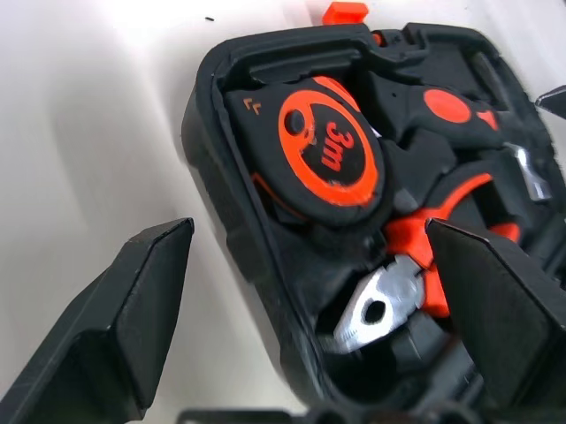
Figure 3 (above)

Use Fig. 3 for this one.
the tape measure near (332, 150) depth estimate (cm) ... 12.7
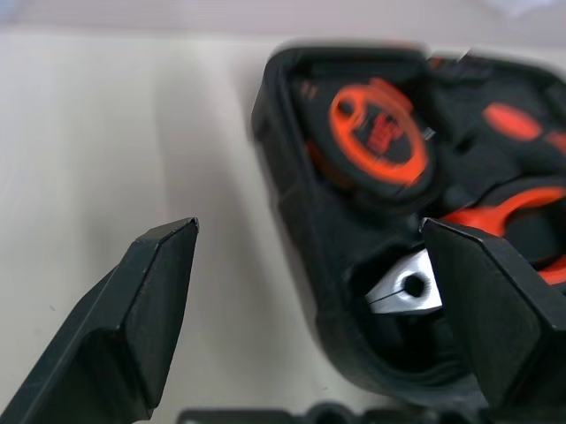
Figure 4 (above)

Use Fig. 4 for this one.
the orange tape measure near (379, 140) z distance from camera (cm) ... 14.0
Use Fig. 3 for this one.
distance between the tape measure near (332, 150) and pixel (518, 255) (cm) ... 7.0
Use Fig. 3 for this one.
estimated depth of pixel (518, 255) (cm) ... 7.3
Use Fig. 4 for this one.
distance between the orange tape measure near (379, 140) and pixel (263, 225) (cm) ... 5.8
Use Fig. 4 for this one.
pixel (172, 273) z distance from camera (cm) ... 7.7
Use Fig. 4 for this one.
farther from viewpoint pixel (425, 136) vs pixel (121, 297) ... pixel (425, 136)
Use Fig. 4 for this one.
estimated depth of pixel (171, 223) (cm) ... 9.2
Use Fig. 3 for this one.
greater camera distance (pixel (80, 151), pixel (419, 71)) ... pixel (419, 71)
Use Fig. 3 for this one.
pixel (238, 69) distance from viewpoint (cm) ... 12.0
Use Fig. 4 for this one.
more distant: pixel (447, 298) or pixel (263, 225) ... pixel (263, 225)
